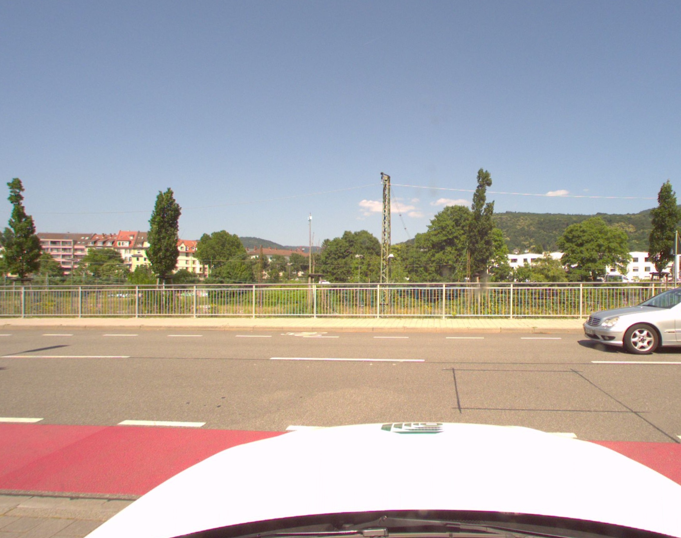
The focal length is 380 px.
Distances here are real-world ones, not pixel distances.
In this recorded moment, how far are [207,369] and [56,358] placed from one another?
3.73 metres

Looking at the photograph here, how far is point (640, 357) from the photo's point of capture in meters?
6.16

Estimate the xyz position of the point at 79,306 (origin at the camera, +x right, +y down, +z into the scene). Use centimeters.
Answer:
(-1028, 156, 1755)

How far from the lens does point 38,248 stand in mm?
20921

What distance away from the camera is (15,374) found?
752 centimetres

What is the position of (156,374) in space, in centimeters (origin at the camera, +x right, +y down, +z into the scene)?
(-294, 173, 690)

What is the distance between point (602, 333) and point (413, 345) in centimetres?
445

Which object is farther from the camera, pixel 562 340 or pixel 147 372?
pixel 562 340

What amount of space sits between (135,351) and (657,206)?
58.9ft

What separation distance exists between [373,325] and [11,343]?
9.45 m

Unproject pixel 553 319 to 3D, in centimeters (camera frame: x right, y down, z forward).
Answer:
(750, 173, 1211)

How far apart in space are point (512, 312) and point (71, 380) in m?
12.1

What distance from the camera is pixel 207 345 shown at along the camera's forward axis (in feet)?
32.7

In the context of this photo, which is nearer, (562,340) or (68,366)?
(68,366)

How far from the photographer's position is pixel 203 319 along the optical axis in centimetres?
1559

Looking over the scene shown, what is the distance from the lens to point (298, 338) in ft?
34.9

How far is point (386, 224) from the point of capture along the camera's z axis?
97.1 feet

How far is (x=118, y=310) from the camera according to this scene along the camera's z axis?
17.3 metres

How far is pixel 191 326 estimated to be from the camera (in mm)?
13813

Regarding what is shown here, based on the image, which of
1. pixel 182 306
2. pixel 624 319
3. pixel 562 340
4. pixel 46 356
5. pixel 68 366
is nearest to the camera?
pixel 624 319

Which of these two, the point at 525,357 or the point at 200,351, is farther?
the point at 200,351

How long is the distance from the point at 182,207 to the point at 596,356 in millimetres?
17754

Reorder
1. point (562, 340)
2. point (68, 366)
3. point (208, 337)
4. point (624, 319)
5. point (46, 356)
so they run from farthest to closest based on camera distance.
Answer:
point (208, 337), point (46, 356), point (562, 340), point (68, 366), point (624, 319)
